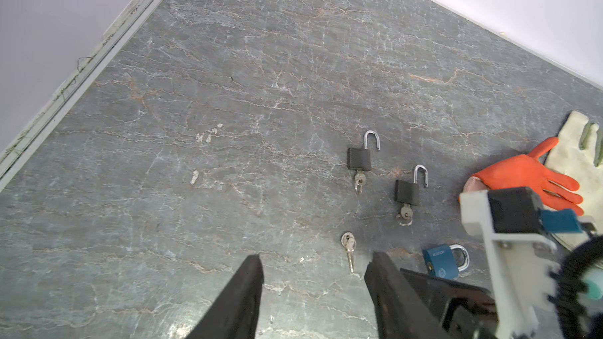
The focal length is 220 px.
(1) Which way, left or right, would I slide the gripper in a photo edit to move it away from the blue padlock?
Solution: left
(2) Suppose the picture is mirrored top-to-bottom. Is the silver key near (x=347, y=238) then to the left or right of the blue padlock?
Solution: left
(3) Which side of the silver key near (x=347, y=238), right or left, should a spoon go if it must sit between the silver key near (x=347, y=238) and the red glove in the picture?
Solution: right
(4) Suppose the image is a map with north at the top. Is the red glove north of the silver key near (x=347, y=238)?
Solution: yes
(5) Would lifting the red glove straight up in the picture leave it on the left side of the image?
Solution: no
